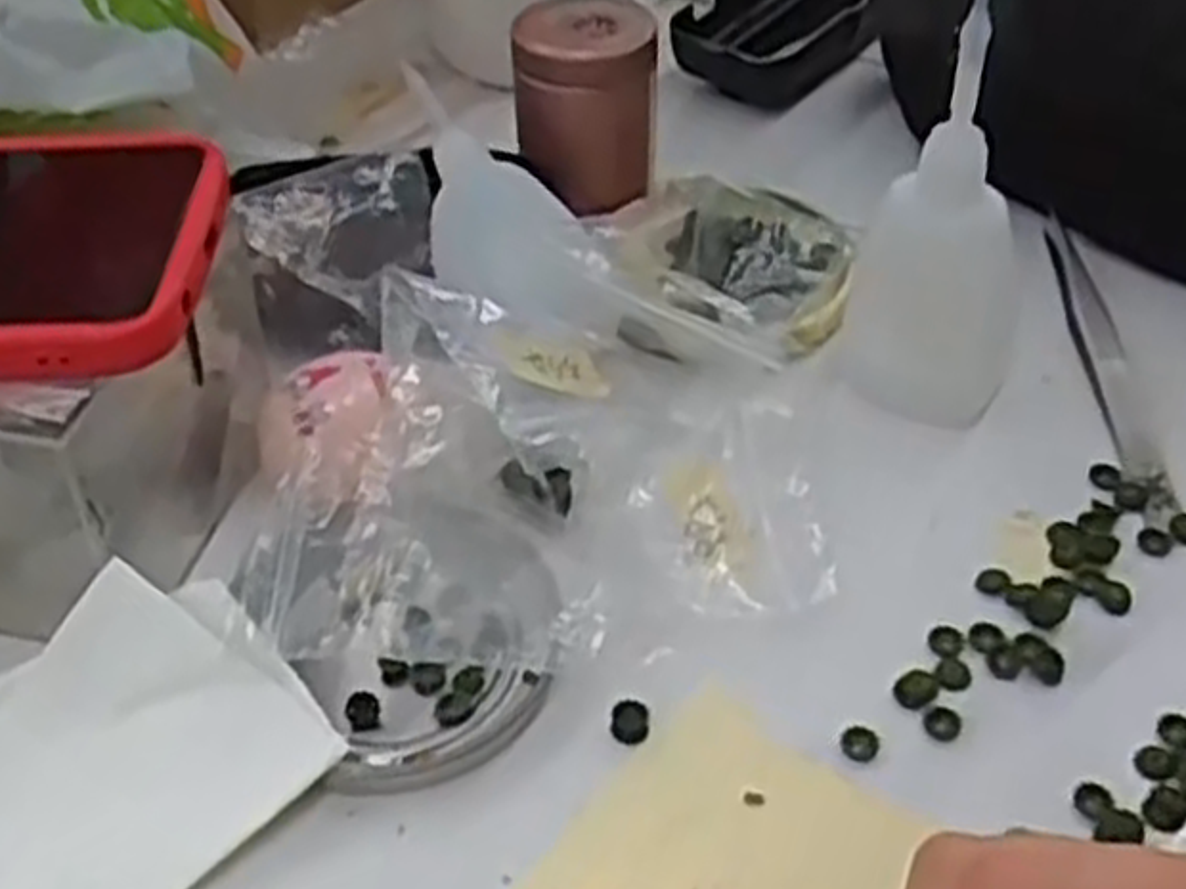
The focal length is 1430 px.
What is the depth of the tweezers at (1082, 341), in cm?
41.5
